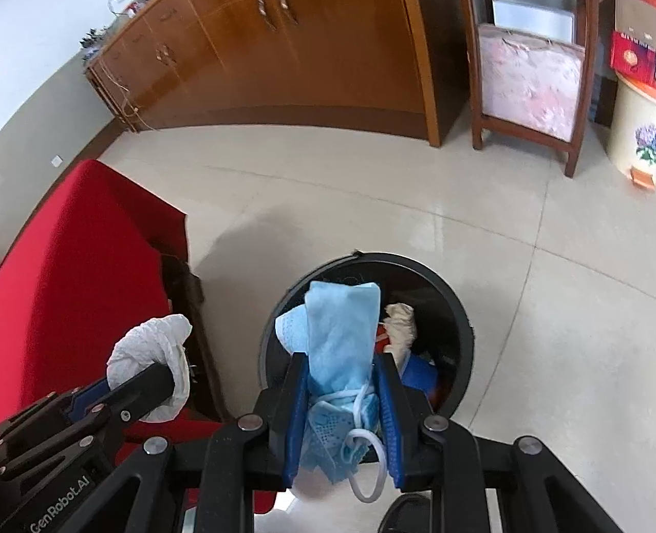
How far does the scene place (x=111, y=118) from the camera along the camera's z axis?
84.64 inches

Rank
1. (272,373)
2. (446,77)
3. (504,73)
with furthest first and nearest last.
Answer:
(446,77) > (504,73) > (272,373)

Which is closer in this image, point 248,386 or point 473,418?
point 473,418

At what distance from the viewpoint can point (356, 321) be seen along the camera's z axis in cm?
10.0

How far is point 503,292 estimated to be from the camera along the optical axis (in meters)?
0.545

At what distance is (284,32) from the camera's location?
2.425 feet

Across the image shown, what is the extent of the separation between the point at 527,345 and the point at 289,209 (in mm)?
673

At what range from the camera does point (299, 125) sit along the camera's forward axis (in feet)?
3.615

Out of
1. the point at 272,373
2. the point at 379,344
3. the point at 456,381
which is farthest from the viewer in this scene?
the point at 379,344

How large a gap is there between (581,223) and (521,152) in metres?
0.282

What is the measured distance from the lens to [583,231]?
0.548 meters

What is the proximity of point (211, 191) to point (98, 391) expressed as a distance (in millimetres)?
1029

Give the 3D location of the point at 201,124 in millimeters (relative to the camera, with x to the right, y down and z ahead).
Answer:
(-679, -762, 1471)

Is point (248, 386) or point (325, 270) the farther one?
point (248, 386)

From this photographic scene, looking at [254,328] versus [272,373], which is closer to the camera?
[272,373]

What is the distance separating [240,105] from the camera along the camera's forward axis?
1.166 metres

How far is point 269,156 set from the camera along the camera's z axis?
105.7 centimetres

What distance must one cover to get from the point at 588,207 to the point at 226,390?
0.952 metres

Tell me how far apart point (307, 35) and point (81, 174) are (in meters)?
0.684

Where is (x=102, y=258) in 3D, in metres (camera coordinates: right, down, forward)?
(-0.333, -0.017, 0.380)

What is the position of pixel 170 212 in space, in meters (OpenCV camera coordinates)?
(-0.368, -0.130, 0.669)

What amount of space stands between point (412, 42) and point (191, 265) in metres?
0.839

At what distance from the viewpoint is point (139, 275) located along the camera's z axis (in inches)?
18.49
